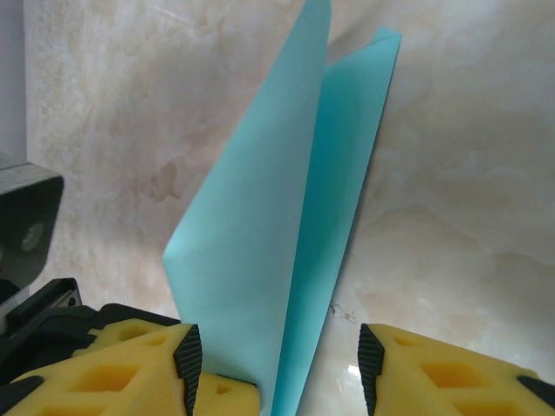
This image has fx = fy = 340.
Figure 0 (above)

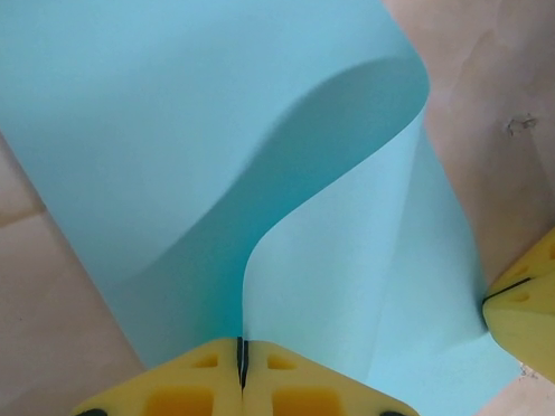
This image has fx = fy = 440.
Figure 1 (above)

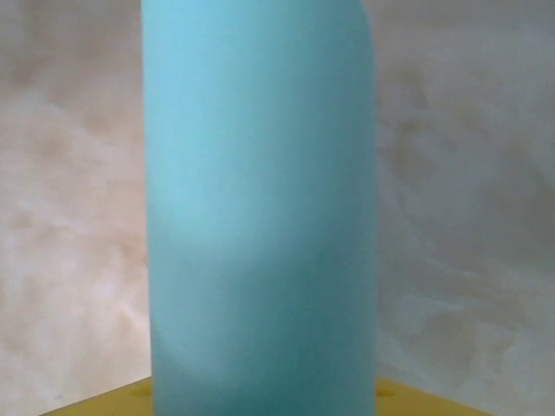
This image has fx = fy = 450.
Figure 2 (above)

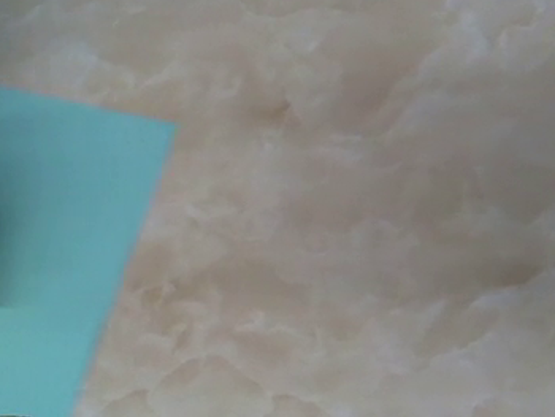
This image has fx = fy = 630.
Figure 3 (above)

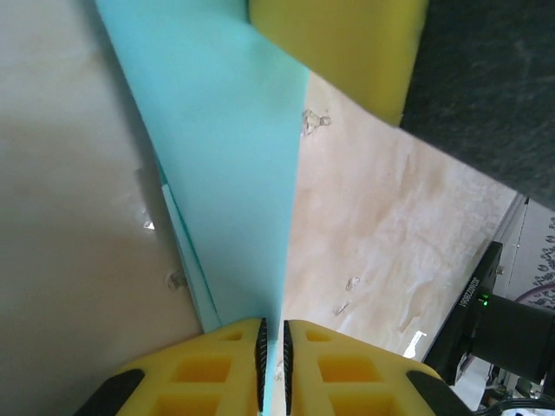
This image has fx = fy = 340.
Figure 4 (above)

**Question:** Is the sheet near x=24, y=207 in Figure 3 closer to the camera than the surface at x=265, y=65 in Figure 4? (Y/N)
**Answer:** N

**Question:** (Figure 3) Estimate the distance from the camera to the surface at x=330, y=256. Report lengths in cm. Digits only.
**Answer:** 23.9

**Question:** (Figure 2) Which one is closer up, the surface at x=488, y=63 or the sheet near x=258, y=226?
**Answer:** sheet near x=258, y=226

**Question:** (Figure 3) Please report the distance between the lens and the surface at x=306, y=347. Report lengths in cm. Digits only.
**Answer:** 23.2

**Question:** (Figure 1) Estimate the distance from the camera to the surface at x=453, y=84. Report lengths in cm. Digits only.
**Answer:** 13.3

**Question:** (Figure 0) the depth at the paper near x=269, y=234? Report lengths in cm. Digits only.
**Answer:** 11.0

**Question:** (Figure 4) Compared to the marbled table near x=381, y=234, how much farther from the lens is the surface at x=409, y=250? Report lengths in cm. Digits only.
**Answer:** 3.1

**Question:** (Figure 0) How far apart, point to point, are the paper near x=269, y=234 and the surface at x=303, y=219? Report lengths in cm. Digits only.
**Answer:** 4.6

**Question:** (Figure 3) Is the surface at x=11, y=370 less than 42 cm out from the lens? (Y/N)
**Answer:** Y

